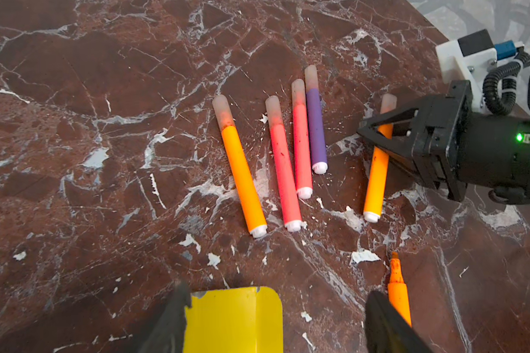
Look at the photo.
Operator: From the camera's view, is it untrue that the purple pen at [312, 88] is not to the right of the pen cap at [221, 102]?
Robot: yes
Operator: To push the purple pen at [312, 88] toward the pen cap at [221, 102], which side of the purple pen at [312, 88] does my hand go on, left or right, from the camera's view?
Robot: right
